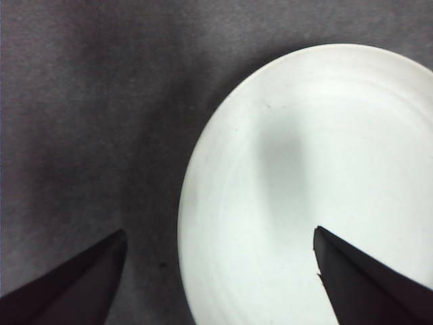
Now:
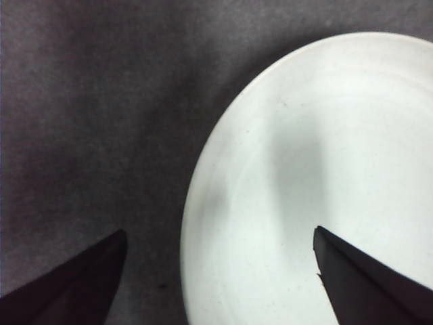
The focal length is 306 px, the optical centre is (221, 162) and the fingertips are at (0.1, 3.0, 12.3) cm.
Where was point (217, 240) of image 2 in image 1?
[210, 225]
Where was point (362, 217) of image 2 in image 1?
[339, 206]
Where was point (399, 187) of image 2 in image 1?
[372, 181]
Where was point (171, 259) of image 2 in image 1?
[170, 241]
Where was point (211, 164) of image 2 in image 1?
[204, 157]
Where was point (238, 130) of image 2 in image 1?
[228, 128]
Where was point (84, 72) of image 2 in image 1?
[96, 80]
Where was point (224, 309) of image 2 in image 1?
[218, 285]
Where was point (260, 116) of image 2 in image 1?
[247, 116]
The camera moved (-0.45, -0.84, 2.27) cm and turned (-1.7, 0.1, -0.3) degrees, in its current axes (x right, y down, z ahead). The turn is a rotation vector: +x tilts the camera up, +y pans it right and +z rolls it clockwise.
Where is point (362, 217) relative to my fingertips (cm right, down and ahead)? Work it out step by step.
In image 1: (339, 206)
Lens distortion: small
With the camera's turn undone = (339, 206) rotated by (1.7, -0.1, 0.3) degrees = (338, 197)
Parallax in x = 338 − 362 = -24 px
Pixels from centre = 338 − 221 = 117 px
Depth = (focal length × move right − pixels from centre × move ahead) ÷ parallax = (306 × (-0.45) − 117 × 2.27) ÷ (-24) = (-137.7 − 265.59) ÷ (-24) = -403.29 ÷ (-24) = 16.8 cm
Right of the camera = (x − centre x) × depth ÷ focal length = (362 − 221) × 16.8 ÷ 306 = 7.7 cm
Down from the camera = (y − centre y) × depth ÷ focal length = (217 − 162) × 16.8 ÷ 306 = 3.0 cm
From the fingertips = (right, down, depth) − fingertips = (7.7, 3.0, 16.8) − (0.1, 3.0, 12.3) = (7.6, 0.0, 4.5) cm
If I closed now, would that point be between the fingertips? no
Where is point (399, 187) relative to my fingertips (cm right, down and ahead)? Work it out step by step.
In image 1: (372, 181)
Lens distortion: small
With the camera's turn undone = (372, 181) rotated by (1.7, -0.1, 0.3) degrees = (371, 173)
Parallax in x = 371 − 399 = -28 px
Pixels from centre = 371 − 221 = 150 px
Depth = (focal length × move right − pixels from centre × move ahead) ÷ parallax = (306 × (-0.45) − 150 × 2.27) ÷ (-28) = (-137.7 − 340.5) ÷ (-28) = -478.2 ÷ (-28) = 17.1 cm
Right of the camera = (x − centre x) × depth ÷ focal length = (399 − 221) × 17.1 ÷ 306 = 9.9 cm
Down from the camera = (y − centre y) × depth ÷ focal length = (187 − 162) × 17.1 ÷ 306 = 1.4 cm
From the fingertips = (right, down, depth) − fingertips = (9.9, 1.4, 17.1) − (0.1, 3.0, 12.3) = (9.8, -1.6, 4.8) cm
If I closed now, would that point be between the fingertips? no
